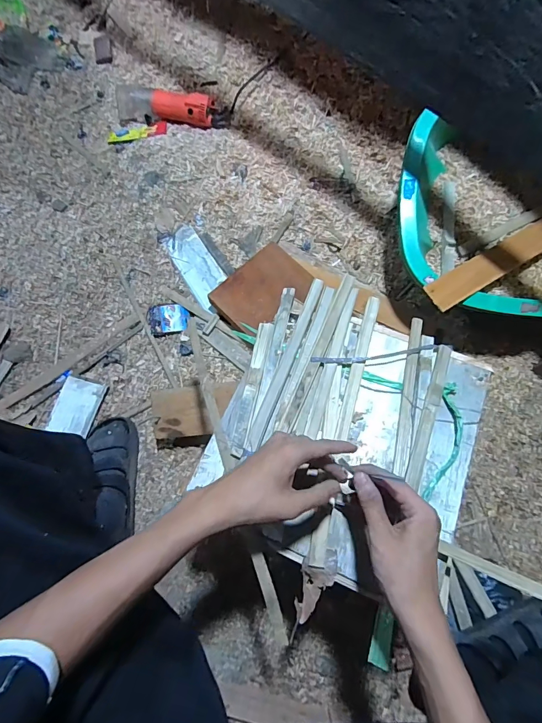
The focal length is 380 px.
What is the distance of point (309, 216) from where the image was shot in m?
0.942

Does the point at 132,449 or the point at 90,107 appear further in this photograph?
the point at 90,107

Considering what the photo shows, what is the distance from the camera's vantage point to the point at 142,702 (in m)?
0.389

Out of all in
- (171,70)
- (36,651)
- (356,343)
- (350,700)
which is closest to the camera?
(36,651)

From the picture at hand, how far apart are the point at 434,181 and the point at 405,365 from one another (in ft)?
1.443

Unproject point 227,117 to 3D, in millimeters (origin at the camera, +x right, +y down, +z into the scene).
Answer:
(-122, -677, 1061)

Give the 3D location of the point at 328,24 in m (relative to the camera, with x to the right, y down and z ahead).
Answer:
(0.091, -0.535, 0.605)

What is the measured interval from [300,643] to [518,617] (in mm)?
364

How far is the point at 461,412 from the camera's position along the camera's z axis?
495 millimetres

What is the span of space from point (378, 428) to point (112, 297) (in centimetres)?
70.4

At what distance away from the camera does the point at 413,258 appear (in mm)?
712

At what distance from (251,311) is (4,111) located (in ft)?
3.370

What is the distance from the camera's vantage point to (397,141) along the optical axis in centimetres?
89.3

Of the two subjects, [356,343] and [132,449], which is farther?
[132,449]

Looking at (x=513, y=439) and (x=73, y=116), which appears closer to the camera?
(x=513, y=439)

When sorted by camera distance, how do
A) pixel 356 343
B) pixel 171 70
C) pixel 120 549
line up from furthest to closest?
pixel 171 70 > pixel 356 343 > pixel 120 549

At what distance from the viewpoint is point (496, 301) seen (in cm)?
69.7

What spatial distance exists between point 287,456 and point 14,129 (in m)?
1.315

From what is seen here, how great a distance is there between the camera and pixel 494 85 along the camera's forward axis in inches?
19.54

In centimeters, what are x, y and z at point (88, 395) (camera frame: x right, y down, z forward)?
(-39.2, 7.4, 81.8)

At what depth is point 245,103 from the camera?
1046 millimetres

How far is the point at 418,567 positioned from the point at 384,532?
0.122 feet

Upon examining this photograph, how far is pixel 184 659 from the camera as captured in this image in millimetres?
421
